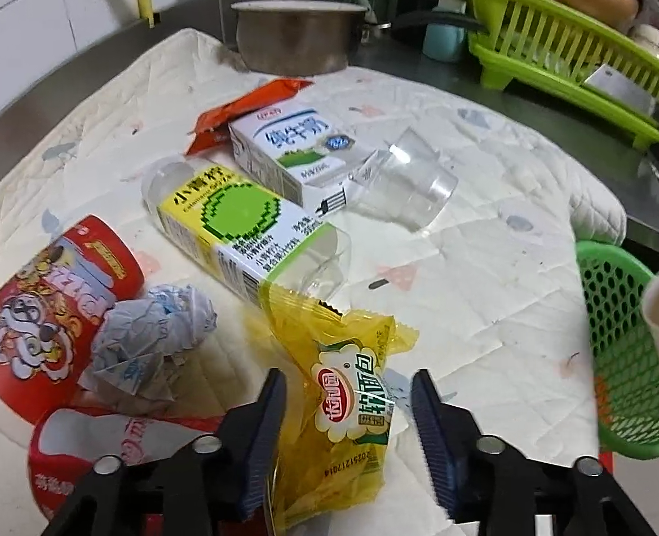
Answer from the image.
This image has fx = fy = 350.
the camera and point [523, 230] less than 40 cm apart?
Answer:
Yes.
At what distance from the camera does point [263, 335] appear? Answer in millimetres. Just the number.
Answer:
193
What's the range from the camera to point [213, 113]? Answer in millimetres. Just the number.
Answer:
252
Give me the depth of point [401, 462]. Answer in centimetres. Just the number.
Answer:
15.1
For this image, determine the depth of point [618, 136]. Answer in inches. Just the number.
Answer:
16.6
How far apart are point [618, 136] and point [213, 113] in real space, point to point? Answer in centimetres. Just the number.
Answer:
62.9
